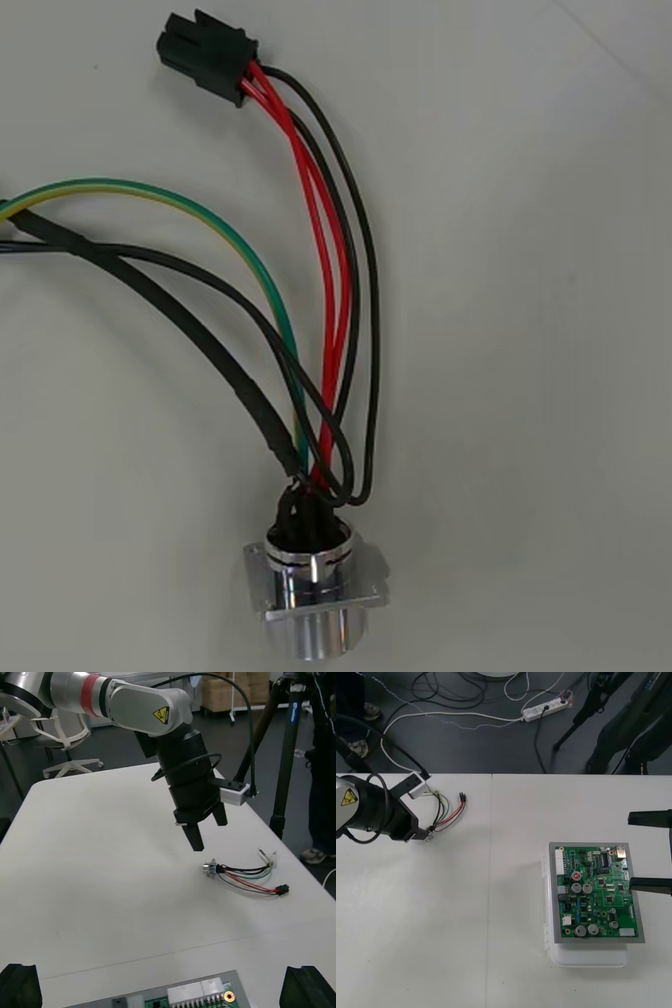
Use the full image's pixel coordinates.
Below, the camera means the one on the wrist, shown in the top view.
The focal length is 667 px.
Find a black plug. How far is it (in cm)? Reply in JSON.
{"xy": [205, 54], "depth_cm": 17.2}
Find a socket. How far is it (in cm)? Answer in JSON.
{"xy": [322, 598], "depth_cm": 15.9}
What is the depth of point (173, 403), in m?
0.181
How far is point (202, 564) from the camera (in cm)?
18.1
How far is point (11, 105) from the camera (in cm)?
17.9
